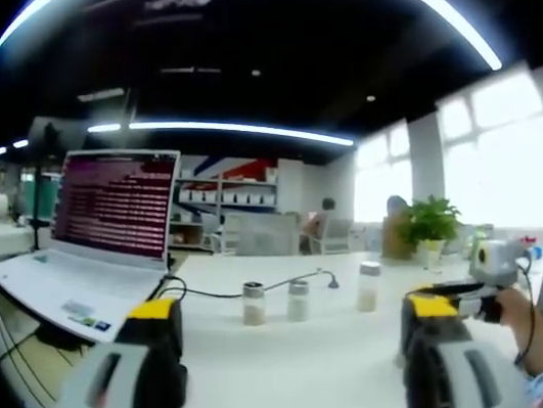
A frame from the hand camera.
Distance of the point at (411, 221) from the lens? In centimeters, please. About 95.9 centimeters.
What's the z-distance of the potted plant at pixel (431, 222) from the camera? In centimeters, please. That's 84.8 centimeters.
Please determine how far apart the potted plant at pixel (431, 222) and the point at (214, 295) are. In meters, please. Approximately 1.015 meters.
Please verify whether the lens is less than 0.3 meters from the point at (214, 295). no
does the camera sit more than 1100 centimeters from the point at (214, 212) no
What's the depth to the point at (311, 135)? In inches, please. I'd say 150.3 inches.
